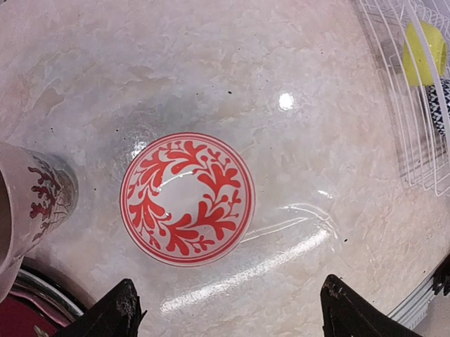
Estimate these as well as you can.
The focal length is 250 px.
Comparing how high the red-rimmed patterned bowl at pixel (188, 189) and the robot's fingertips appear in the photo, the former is higher.
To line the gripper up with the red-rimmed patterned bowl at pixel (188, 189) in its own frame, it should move 38 millimetres to the left and 40 millimetres down.
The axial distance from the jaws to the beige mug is 55 millimetres.
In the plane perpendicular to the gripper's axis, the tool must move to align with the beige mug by 128 millimetres to the left and 18 millimetres up.
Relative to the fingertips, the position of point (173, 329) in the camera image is lower.
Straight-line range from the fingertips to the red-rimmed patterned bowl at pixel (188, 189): 159 millimetres.
